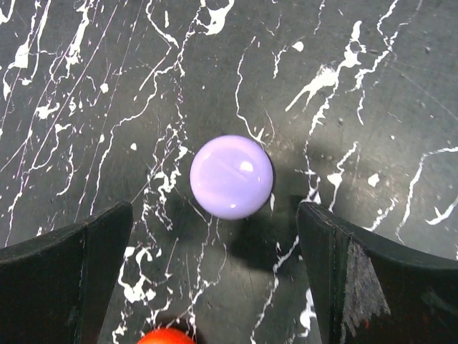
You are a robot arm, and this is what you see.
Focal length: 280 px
- Does the purple case have a width larger than 8 cm?
[a] Yes
[b] No
- [b]
- Find the distance between the purple case and the camera.
[a] 8 cm
[b] 32 cm
[c] 16 cm
[d] 4 cm
- [c]
